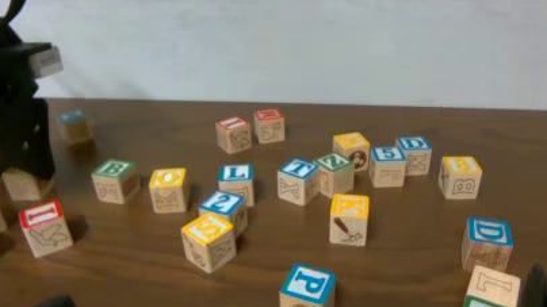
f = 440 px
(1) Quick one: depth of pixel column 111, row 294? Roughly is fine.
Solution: ~32 cm
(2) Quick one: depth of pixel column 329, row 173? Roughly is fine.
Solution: ~41 cm
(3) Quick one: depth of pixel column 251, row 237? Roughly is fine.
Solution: ~37 cm
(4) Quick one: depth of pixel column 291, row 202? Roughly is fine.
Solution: ~42 cm
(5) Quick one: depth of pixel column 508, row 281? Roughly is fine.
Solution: ~27 cm
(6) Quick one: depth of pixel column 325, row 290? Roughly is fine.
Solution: ~27 cm
